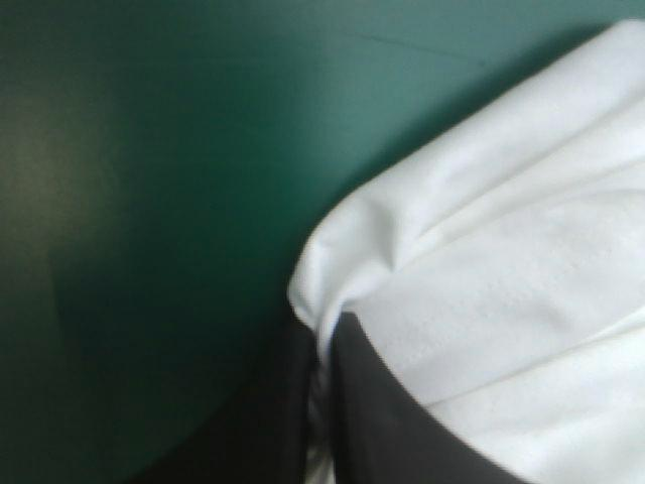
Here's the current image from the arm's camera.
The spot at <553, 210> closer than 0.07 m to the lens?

no

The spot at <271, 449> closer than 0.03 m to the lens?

no

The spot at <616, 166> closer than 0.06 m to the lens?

no

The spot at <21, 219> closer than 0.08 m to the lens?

no

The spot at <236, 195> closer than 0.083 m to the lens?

no

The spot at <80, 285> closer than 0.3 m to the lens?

yes

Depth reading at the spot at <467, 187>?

about 0.109 m

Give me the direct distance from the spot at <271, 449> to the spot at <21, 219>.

about 0.076 m

